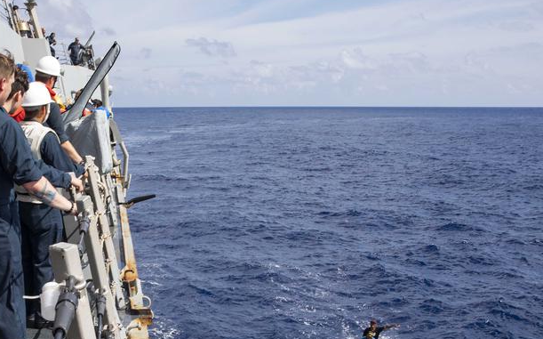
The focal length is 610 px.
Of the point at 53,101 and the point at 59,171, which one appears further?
the point at 53,101

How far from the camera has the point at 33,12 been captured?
20438mm

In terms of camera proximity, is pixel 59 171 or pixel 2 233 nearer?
pixel 2 233

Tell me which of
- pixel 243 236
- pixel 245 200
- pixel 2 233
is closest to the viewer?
pixel 2 233

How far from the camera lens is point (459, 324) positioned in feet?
71.7

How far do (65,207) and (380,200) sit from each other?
139 feet

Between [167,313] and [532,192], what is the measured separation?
38.9 m

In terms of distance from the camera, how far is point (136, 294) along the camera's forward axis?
25.0 ft

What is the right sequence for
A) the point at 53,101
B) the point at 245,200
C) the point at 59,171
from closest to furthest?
the point at 59,171
the point at 53,101
the point at 245,200

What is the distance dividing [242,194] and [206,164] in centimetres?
1814

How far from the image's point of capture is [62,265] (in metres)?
2.45

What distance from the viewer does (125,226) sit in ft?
44.4

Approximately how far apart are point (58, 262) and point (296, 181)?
5156cm

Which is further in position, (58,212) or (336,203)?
(336,203)

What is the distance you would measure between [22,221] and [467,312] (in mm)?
21002

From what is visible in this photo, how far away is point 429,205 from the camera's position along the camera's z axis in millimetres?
44277

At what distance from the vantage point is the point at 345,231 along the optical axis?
34.7m

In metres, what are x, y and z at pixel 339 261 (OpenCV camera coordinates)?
(3.17, 4.27, 28.48)

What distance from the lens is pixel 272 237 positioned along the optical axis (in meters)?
32.6

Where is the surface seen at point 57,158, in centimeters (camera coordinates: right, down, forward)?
(-165, -8, 463)

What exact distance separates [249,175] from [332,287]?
103 ft

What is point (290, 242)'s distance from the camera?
103 feet

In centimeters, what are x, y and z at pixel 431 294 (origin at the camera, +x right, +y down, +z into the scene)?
(638, 502, 2460)
